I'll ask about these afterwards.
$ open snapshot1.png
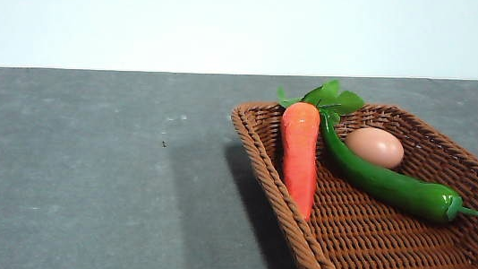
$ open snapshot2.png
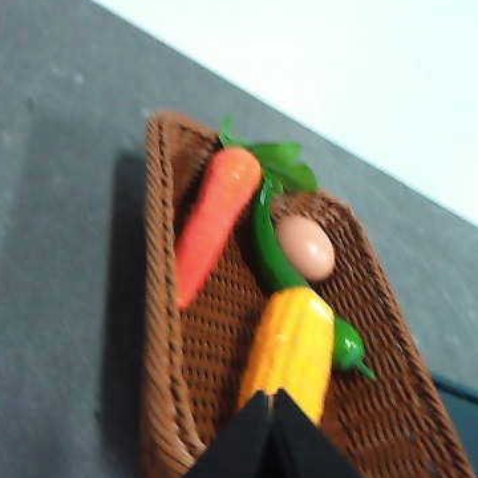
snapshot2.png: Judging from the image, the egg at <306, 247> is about 5.7 cm long.
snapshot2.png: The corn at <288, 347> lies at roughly 32.9 cm from the camera.
